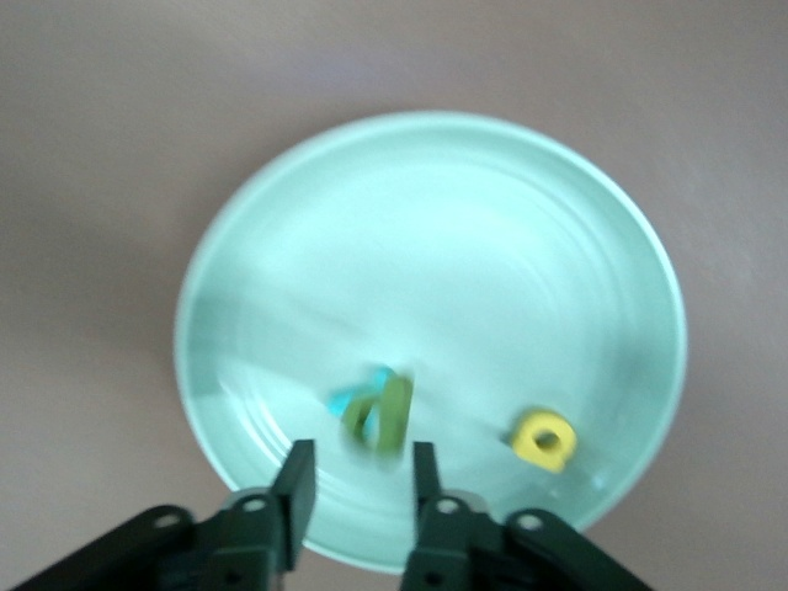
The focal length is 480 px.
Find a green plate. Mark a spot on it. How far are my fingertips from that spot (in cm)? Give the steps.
Where the fingertips would meet: at (365, 470), depth ≈ 16.4 cm
Green plate: at (447, 249), depth ≈ 19.2 cm
Ahead = object depth − fingertip depth = 19.2 − 16.4 = 2.8 cm
Right of the fingertips ≈ 3.1 cm
Down from the fingertips ≈ -7.9 cm
Distance = √(ahead² + right² + down²) = √(2.8² + 3.1² + (-7.9)²) = 8.9 cm
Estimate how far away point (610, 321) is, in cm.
19.6
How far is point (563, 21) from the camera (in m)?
0.17
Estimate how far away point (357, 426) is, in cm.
21.2
